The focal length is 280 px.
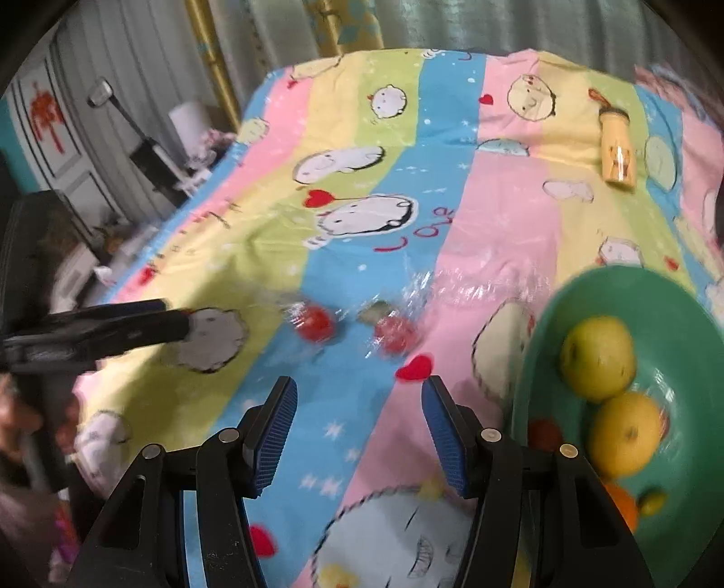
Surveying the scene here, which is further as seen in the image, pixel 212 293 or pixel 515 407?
pixel 212 293

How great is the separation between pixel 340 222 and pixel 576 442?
0.957 ft

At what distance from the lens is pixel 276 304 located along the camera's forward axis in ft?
0.85

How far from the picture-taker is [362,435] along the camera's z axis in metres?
0.17

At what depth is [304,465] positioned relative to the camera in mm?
161

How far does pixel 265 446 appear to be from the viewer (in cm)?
7.1

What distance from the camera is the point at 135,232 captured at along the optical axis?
1.73 metres

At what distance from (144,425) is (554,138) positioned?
68.3 cm

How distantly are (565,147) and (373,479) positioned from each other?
0.56 meters

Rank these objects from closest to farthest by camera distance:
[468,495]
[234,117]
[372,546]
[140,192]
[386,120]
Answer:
[468,495] → [372,546] → [386,120] → [234,117] → [140,192]

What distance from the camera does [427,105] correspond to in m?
0.41

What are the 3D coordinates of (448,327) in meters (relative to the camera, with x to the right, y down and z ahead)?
(0.063, 0.013, 0.193)

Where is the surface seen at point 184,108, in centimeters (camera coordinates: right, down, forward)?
(-71.8, -82.7, 75.0)

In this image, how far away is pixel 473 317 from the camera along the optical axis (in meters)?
0.19

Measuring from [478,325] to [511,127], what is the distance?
16.34 inches

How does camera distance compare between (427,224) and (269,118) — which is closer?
(427,224)

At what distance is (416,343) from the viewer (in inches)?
7.71

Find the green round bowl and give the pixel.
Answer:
(679, 308)
